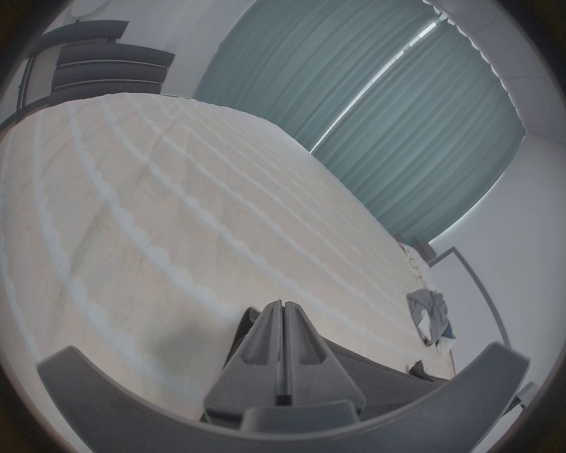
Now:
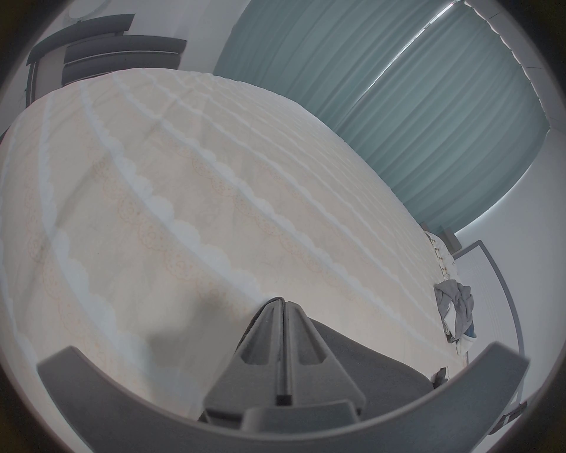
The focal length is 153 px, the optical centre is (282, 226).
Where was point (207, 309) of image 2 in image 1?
[203, 333]
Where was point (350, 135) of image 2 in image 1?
[327, 155]
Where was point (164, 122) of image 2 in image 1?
[151, 165]
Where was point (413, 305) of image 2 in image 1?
[381, 317]
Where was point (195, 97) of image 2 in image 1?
[178, 131]
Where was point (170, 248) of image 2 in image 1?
[171, 289]
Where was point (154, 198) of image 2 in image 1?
[152, 247]
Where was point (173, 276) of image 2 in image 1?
[175, 311]
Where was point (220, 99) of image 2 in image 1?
[202, 131]
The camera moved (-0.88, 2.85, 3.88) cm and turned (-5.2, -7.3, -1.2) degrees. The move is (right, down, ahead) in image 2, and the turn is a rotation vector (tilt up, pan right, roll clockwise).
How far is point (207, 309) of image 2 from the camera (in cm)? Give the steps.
In image 1: (203, 333)
Lens distortion: too large to triangulate
Depth by eye ≈ 8.3 cm
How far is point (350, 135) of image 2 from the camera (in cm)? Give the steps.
In image 1: (327, 155)
Lens distortion: too large to triangulate
Depth by eye ≈ 117.7 cm
